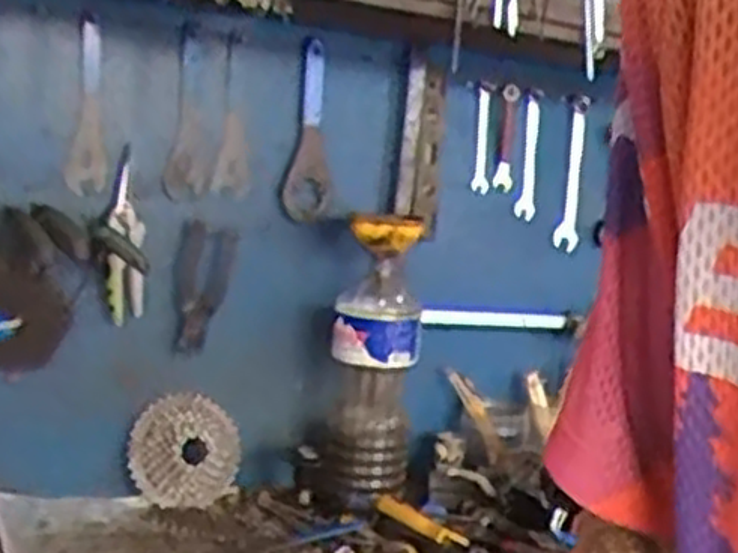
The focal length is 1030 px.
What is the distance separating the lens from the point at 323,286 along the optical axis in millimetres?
1335

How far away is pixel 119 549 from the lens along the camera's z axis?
1057 mm

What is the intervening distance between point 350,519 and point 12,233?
484 mm

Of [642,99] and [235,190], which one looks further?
[235,190]

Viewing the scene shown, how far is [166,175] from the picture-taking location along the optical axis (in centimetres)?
120.0

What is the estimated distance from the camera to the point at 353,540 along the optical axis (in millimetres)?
1109

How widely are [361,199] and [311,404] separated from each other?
270mm

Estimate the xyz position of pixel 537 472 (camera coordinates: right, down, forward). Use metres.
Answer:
(0.204, 0.237, 1.245)

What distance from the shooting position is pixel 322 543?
1.097 metres

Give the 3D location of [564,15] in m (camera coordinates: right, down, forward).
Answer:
(0.220, -0.293, 1.155)

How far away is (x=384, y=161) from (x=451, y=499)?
43.5 cm

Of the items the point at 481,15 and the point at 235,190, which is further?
the point at 235,190

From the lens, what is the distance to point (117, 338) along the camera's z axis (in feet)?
3.839

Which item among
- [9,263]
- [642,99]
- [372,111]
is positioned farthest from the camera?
[372,111]

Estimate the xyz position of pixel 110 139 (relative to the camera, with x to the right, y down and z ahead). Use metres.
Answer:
(-0.289, -0.154, 1.161)

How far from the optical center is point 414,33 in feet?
4.351

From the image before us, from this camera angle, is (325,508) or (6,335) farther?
(325,508)

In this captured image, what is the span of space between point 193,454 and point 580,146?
71.1 centimetres

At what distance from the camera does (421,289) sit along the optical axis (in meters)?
1.360

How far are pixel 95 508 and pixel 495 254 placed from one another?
626 millimetres

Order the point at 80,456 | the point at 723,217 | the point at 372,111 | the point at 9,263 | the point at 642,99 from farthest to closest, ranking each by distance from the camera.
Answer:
the point at 372,111 > the point at 80,456 > the point at 9,263 > the point at 642,99 > the point at 723,217

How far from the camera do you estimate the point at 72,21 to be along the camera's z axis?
111.4cm

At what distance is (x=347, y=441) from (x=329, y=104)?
419 mm
